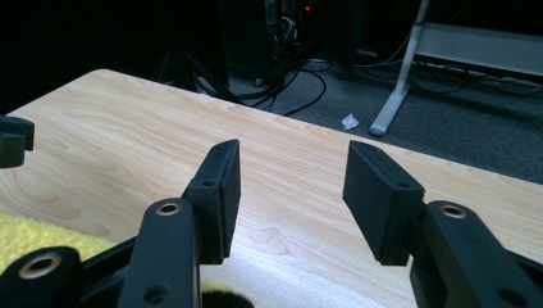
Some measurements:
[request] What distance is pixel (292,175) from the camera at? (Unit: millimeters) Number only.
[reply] 304
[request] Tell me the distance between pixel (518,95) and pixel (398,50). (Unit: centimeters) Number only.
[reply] 63.3
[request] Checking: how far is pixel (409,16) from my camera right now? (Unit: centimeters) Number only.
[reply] 152.0
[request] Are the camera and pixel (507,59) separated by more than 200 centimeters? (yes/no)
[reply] No.
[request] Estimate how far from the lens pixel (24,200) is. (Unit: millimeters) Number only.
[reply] 306
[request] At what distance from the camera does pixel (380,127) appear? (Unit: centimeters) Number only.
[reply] 124.2
